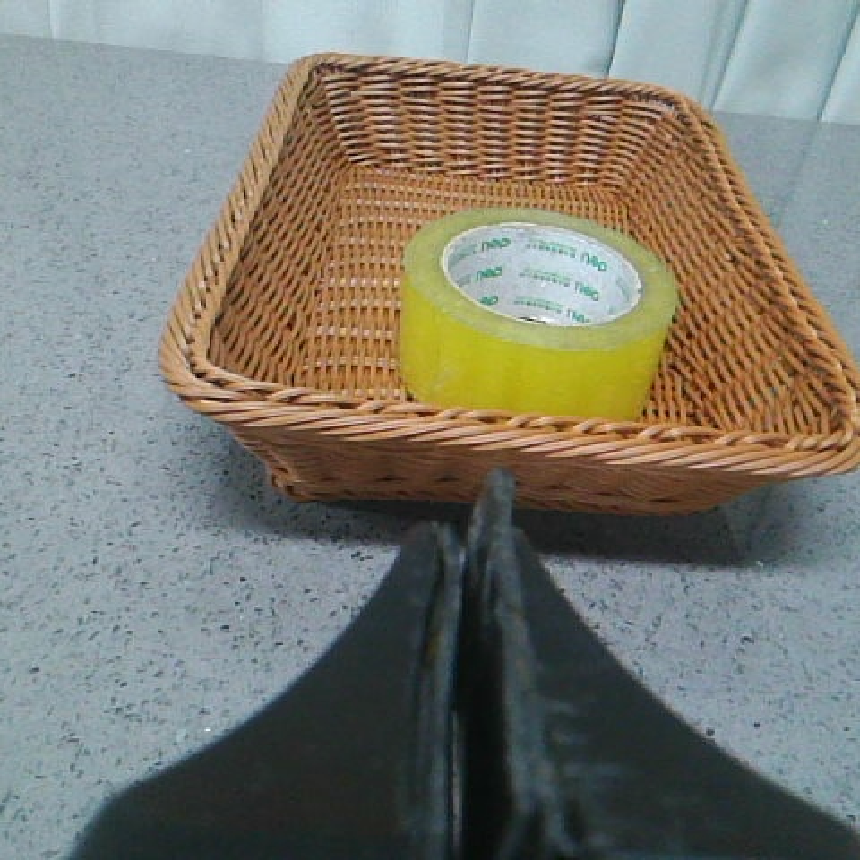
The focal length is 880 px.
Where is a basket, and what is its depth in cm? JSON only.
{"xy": [371, 147], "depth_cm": 53.4}
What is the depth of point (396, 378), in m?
0.38
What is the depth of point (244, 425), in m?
0.26
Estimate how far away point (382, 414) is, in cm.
26.5
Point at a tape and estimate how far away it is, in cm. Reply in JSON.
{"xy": [538, 350], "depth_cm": 30.9}
